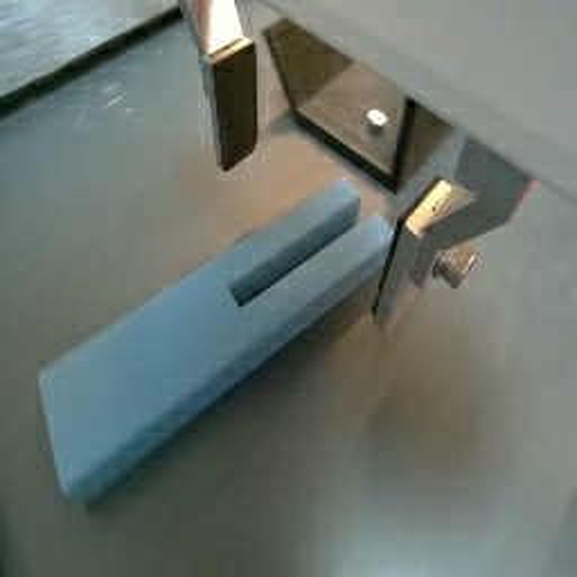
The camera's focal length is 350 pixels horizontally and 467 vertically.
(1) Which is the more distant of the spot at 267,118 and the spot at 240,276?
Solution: the spot at 267,118
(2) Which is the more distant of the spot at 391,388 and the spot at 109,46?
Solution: the spot at 109,46
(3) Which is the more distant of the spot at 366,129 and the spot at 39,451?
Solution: the spot at 366,129
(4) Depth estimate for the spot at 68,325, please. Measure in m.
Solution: around 0.161m
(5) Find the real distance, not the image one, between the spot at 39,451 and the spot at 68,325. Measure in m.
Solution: around 0.044m
